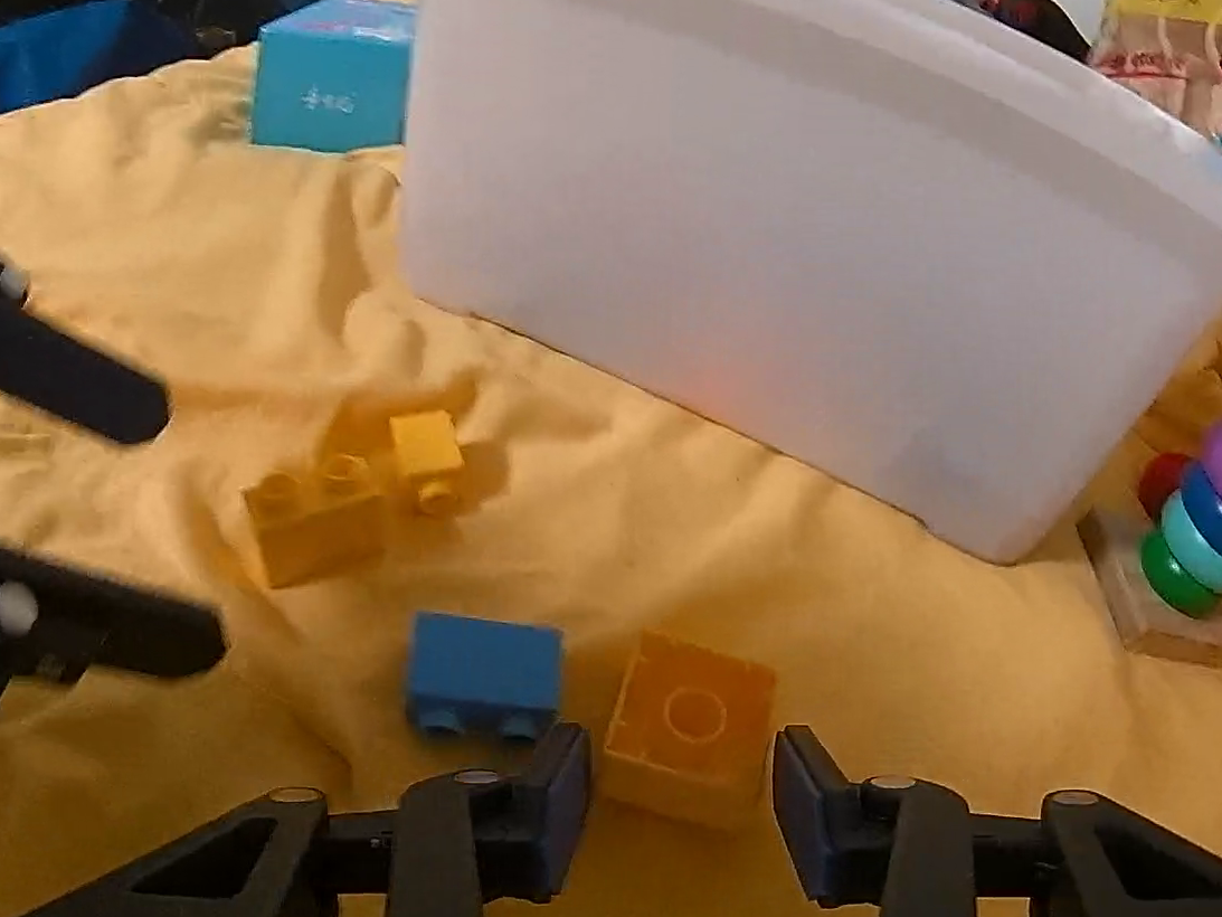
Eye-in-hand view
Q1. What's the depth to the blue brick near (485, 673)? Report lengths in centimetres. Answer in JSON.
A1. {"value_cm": 15.6}

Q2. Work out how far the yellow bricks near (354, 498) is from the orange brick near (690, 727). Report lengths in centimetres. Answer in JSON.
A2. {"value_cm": 8.8}

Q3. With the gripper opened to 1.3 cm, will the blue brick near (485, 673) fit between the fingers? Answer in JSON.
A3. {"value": false}

